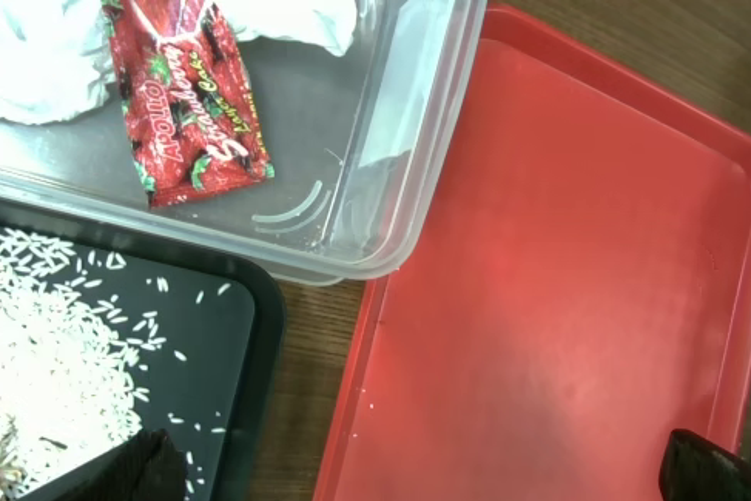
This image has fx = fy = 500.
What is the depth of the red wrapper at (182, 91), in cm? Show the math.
Actual span ≈ 5.1 cm
Endpoints: (124, 106), (246, 76)
Span in pixels = √((246 − 124)² + (106 − 76)²) = 126 px
Distance from the camera = focal length × actual span ÷ span in pixels = 500 × 5.1 ÷ 126 = 20.2 cm
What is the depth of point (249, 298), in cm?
24.2
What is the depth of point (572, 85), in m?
0.311
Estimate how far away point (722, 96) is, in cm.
36.5
